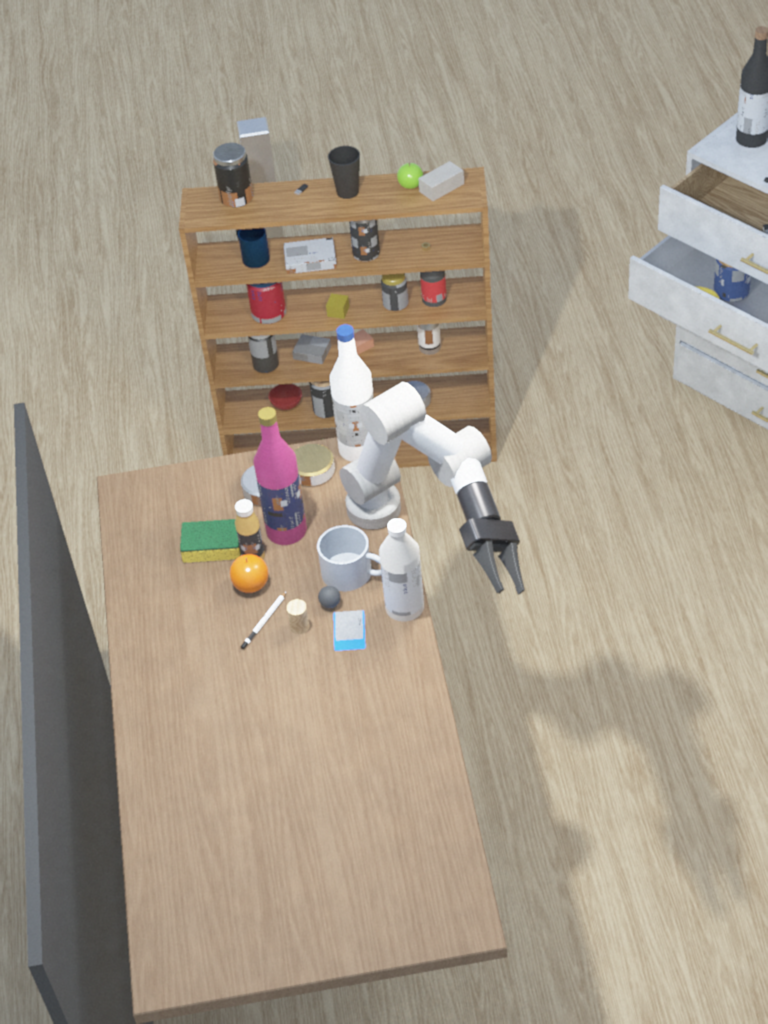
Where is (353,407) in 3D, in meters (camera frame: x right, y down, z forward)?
(-0.056, -0.192, 3.323)

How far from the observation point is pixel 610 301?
16.755ft

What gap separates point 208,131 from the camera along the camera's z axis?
5.798 metres

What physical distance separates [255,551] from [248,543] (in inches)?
1.05

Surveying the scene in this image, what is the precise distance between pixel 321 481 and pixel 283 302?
108.3 centimetres

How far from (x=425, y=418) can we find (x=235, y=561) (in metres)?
0.442

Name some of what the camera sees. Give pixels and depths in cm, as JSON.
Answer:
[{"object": "can", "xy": [314, 464], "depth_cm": 338.5}]

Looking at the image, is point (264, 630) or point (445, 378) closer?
point (264, 630)

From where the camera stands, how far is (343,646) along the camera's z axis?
313.0 centimetres

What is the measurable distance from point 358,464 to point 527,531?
4.558 feet

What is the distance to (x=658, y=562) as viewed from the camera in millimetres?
4444

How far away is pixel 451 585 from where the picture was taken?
444.2 cm

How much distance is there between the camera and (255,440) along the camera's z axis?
4815mm

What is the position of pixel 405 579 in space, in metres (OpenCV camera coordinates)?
(0.037, 0.115, 3.077)

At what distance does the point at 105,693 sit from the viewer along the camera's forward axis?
382.0cm

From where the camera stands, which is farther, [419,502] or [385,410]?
[419,502]

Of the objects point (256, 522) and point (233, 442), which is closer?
point (256, 522)

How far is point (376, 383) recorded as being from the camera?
15.392 ft
